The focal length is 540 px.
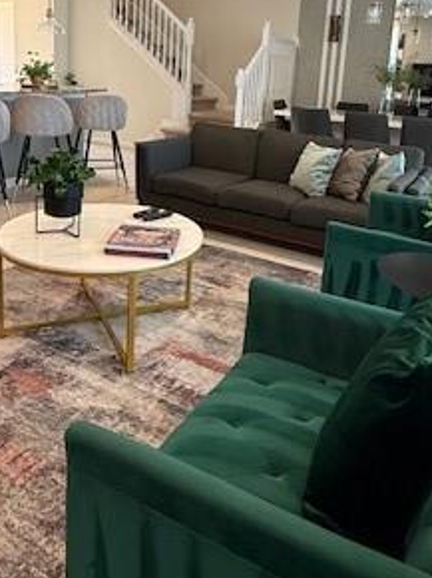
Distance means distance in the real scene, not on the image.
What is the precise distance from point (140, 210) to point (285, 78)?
510 centimetres

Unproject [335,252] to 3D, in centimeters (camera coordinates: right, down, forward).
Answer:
(52, -18, 236)

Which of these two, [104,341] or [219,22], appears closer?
[104,341]

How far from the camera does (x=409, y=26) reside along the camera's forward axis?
20.8ft

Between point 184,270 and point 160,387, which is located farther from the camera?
point 184,270

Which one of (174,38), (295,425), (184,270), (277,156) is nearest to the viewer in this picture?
(295,425)

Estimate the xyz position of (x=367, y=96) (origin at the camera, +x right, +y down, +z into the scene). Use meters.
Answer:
(2.05, -2.62, 6.89)

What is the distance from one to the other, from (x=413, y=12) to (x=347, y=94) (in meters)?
1.31

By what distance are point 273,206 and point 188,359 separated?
1.52 meters

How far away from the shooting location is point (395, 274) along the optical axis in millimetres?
2059

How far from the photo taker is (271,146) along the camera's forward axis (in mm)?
4082

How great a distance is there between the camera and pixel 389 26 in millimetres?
6442

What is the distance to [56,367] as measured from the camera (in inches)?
96.8

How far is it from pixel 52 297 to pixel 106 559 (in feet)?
6.88

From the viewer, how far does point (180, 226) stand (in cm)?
278

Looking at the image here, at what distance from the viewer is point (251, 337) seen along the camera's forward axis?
177 cm

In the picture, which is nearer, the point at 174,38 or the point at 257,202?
the point at 257,202

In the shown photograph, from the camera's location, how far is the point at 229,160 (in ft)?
14.1

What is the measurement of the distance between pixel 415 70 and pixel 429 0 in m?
0.87

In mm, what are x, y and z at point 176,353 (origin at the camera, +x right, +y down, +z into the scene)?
(-187, 269, 2610)

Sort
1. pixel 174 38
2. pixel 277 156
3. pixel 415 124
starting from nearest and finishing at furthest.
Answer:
pixel 277 156, pixel 415 124, pixel 174 38

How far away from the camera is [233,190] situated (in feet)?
12.6

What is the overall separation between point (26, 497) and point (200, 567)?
102 centimetres
